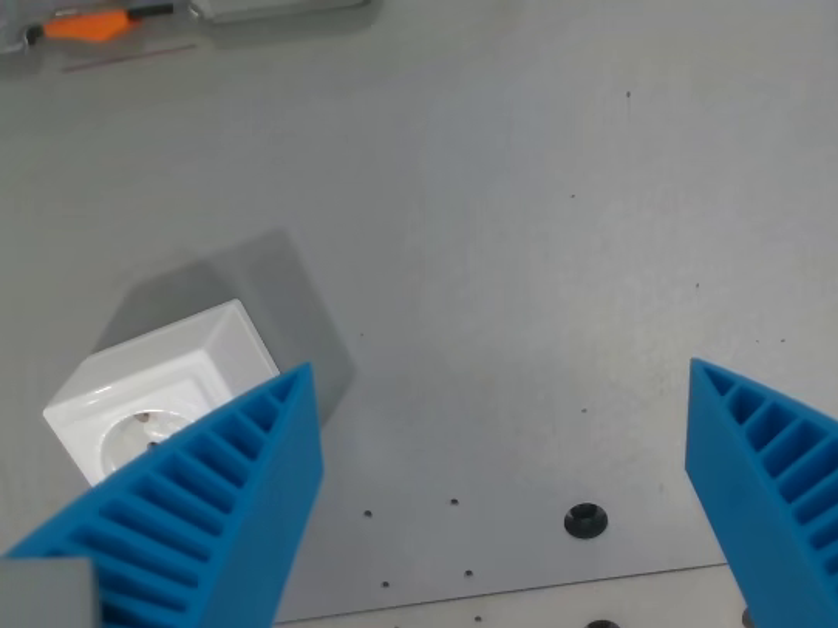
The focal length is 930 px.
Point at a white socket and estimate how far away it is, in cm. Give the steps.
Pixel: (156, 390)
Edge pixels: (59, 439), (253, 323)
Size in the image = sqrt((253 - 59)^2 + (439 - 323)^2) = 226 px
Real size ≈ 7.5 cm
Depth = focal length * real size / size in the image = 930 * 7.5 / 226 = 30.9 cm
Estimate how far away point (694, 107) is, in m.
0.316
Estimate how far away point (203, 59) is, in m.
0.307
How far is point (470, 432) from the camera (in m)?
0.369
